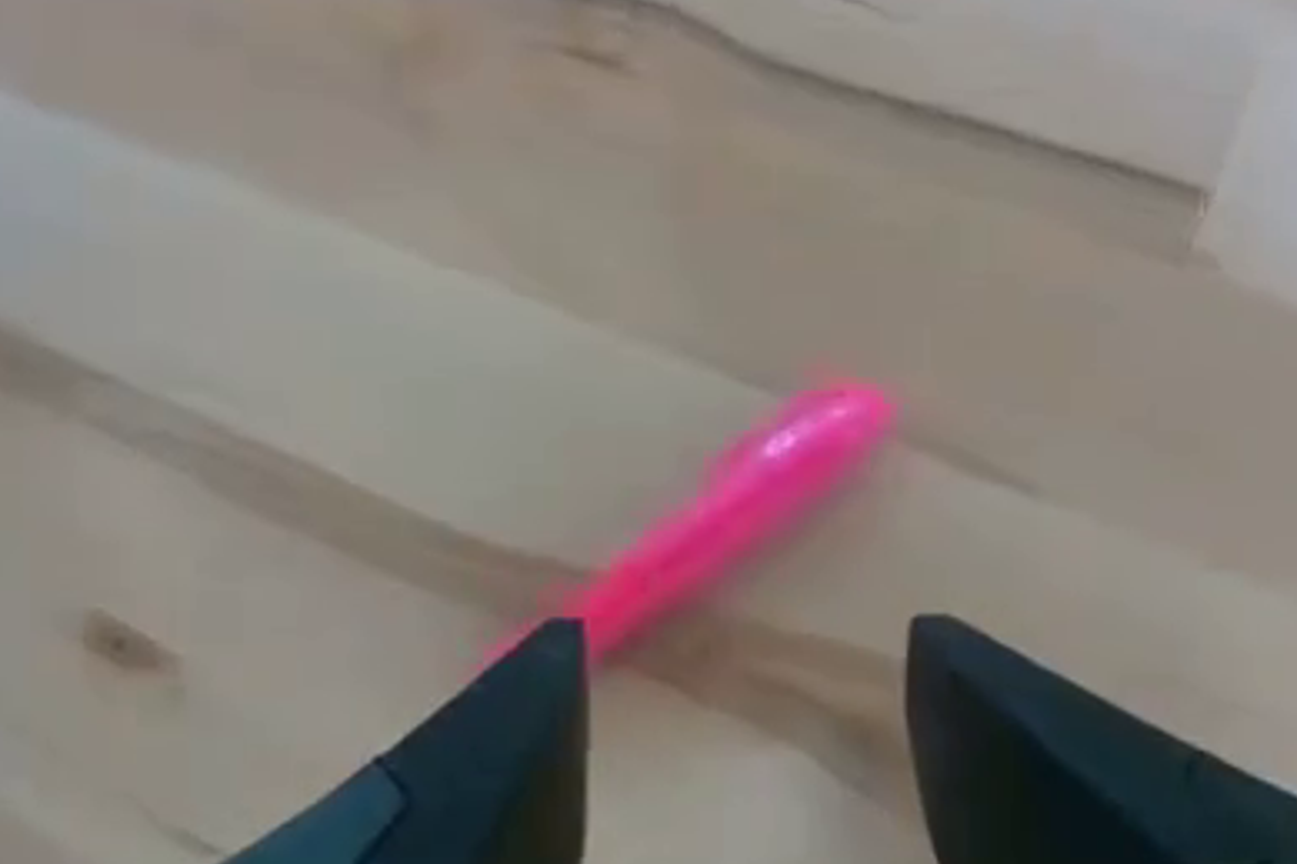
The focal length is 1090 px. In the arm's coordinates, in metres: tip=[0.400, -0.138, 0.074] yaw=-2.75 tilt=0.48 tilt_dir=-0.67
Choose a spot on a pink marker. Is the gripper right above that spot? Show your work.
Pink marker: at (718, 522)
Where the gripper would land: (841, 621)
Offset right in the image ~ -0.019 m
Offset up in the image ~ 0.017 m
Image right, in the arm's axes = (cos(yaw), sin(yaw)) = (cos(-2.75), sin(-2.75)) = (-0.924, -0.382)
Image up, in the arm's axes = (-sin(yaw), cos(yaw)) = (0.382, -0.924)
Move = offset right * image right + offset up * image up = -0.019 * (-0.924, -0.382) + 0.017 * (0.382, -0.924) = (0.024, -0.008) m
Goal = tip + move = (0.400, -0.138) + (0.024, -0.008) = (0.424, -0.146) m
Distance to move = sqrt(0.024**2 + (-0.008)**2) = 0.025 m
Lined up (within 0.02 m)? 0.025 >= 0.02, so no
